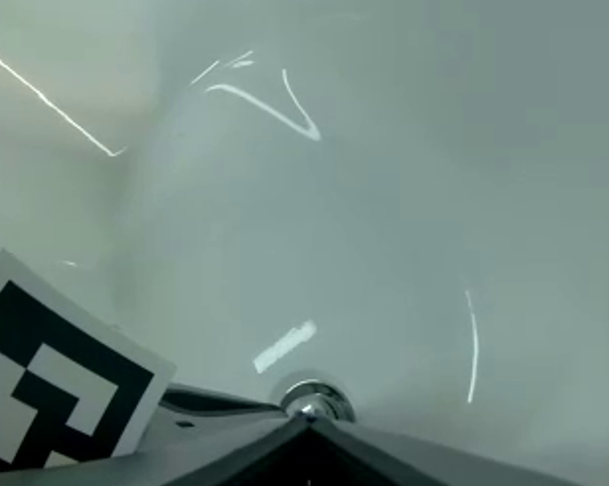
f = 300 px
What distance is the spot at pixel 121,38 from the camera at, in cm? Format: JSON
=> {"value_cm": 53.1}
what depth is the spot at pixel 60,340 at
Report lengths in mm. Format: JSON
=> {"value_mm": 61}
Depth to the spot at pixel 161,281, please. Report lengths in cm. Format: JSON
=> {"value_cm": 36.4}
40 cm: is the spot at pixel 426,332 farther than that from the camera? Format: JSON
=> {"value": false}
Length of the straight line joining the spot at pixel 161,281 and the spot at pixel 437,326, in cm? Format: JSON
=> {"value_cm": 33.2}
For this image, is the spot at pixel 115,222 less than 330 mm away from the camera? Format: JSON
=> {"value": false}
